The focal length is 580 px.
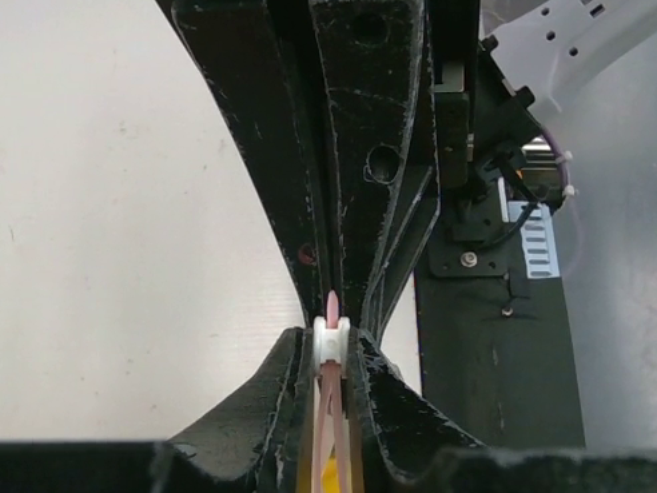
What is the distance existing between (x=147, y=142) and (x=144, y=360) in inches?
8.00

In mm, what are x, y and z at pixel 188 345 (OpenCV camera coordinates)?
(-116, 82, 481)

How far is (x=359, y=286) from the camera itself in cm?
15.3

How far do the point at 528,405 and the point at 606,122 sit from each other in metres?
0.30

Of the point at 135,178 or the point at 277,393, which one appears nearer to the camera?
the point at 277,393

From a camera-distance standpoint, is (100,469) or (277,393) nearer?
(100,469)

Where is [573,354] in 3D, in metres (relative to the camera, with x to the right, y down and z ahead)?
(0.212, 0.094, 0.493)

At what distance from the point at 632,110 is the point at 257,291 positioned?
417 mm

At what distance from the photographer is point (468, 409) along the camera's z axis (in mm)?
471

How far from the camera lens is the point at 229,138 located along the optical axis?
55.1cm

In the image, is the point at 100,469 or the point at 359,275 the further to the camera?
the point at 359,275

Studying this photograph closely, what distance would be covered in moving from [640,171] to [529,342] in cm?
21.3

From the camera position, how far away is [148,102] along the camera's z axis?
0.56m

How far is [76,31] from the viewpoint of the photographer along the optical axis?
0.58m

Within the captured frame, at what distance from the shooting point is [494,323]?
498 millimetres

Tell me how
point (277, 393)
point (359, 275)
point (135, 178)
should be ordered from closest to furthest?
point (277, 393), point (359, 275), point (135, 178)

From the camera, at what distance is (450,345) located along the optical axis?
49.0cm

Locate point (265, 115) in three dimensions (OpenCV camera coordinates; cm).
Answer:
(-1.4, -2.8, 12.7)

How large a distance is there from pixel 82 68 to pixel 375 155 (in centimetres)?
52.5

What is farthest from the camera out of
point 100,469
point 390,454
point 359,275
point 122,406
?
point 122,406

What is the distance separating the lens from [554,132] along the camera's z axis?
57.2 centimetres

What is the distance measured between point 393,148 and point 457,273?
1.285 feet

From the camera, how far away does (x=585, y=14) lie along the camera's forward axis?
1.208 feet
